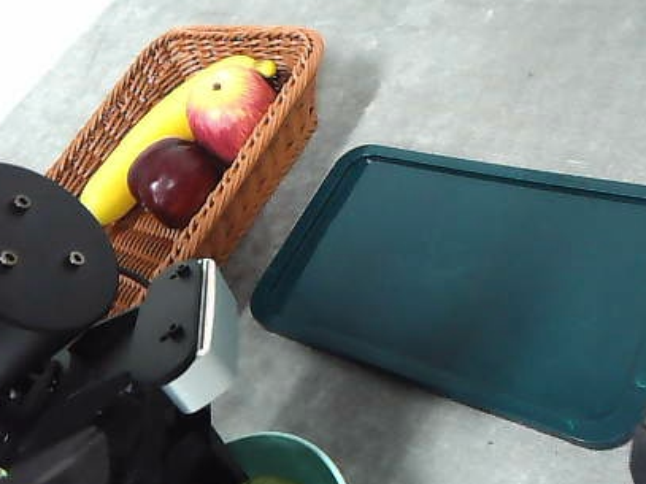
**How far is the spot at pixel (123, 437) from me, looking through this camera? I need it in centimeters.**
25.5 cm.

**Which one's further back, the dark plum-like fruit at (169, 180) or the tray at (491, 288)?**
The dark plum-like fruit.

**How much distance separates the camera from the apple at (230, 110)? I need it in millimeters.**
533 mm.

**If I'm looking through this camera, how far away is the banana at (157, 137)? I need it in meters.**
0.584 m.

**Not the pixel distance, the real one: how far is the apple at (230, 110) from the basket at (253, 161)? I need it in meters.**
0.053 m.

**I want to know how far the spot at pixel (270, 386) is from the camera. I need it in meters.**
0.455 m.

